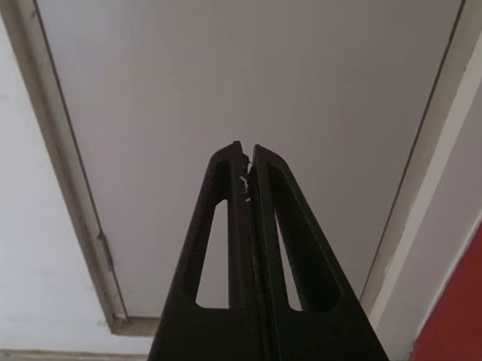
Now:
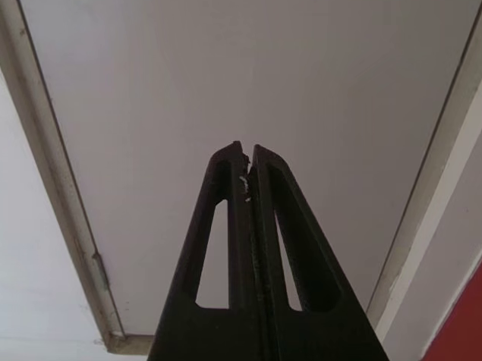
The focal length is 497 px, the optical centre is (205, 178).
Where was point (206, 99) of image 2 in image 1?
[207, 80]
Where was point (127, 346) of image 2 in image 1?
[130, 328]
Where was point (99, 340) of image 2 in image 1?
[102, 322]
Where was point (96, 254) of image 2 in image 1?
[100, 235]
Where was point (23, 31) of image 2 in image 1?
[33, 13]
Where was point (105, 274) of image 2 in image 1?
[110, 255]
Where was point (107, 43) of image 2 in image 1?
[113, 25]
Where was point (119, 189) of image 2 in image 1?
[123, 170]
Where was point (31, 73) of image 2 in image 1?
[40, 54]
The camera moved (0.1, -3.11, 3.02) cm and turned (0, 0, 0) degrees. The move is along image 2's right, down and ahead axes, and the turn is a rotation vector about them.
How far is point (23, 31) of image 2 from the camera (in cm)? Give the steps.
Same point in image 1: (33, 13)
Lens distortion: small
With the camera's turn undone = (33, 13) rotated by (0, 0, 0) degrees = (33, 13)
Shift in y = 13 - 31 = -18 px
Pixels from centre = 13 - 178 = -165 px
Depth = (focal length * move down - pixels from centre * move ahead) / shift = (497 * (-3.11) - (-165) * 3.02) / (-18) = (-1545.67 - (-498.3)) / (-18) = -1047.37 / (-18) = 58.2 cm
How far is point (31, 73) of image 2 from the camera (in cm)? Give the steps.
Same point in image 1: (40, 54)
Lens distortion: small
With the camera's turn undone = (40, 54) rotated by (0, 0, 0) degrees = (40, 54)
Shift in y = 54 - 73 = -19 px
Pixels from centre = 54 - 178 = -124 px
Depth = (focal length * move down - pixels from centre * move ahead) / shift = (497 * (-3.11) - (-124) * 3.02) / (-19) = (-1545.67 - (-374.48)) / (-19) = -1171.19 / (-19) = 61.6 cm
